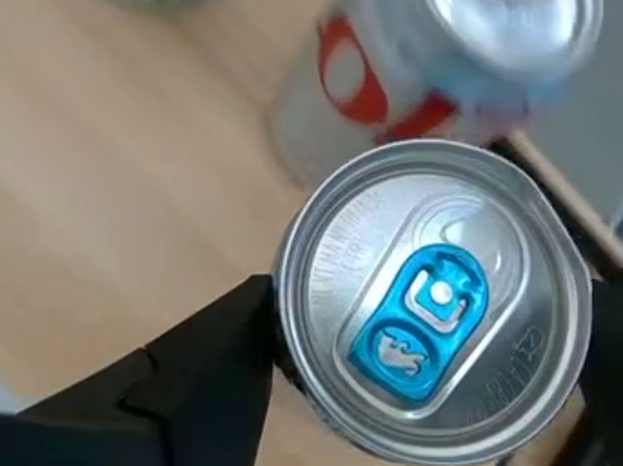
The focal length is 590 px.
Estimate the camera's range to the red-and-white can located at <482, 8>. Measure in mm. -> The depth is 132 mm.
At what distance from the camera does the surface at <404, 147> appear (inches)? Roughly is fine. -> Close to 4 in.
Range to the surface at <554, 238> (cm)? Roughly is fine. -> Estimated at 9 cm.
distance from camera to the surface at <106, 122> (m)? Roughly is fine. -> 0.22 m or so.
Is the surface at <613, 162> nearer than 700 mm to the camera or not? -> no
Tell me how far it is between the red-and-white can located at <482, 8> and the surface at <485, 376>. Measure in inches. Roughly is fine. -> The distance is about 3 in.
